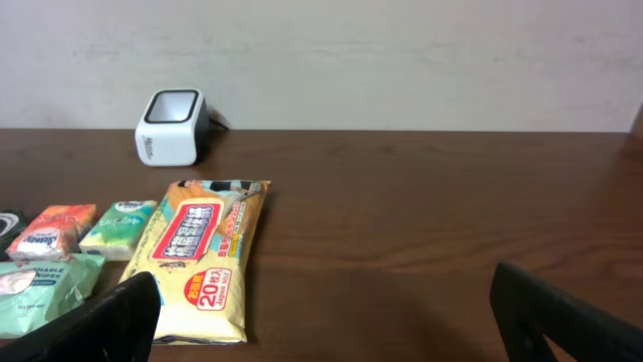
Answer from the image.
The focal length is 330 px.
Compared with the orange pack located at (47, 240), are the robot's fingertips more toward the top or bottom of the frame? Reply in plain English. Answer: The robot's fingertips are closer to the bottom edge than the orange pack located at (47, 240).
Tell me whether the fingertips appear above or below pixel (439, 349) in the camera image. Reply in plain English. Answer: In the camera image, the fingertips are above pixel (439, 349).
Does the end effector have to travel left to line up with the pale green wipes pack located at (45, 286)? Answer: yes
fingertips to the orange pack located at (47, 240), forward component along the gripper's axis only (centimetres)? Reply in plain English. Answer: For the fingertips to be even with the orange pack located at (47, 240), the arm must advance 18.7 centimetres.
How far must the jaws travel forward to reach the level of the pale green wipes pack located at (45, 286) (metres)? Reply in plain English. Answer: The pale green wipes pack located at (45, 286) lies ahead of the gripper tips, along the gripper axis, by 0.125 metres.
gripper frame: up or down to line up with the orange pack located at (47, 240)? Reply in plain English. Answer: In gripper coordinates, pointing straight at the orange pack located at (47, 240) requires the gripper to move down.
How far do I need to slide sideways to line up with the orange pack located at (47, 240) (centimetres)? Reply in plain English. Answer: Taken left-right from the claw, the orange pack located at (47, 240) is located 26.5 centimetres to the left.
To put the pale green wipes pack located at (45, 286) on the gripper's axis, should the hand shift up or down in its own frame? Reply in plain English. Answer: To aim directly at the pale green wipes pack located at (45, 286), the end effector must shift, in its own frame, down.
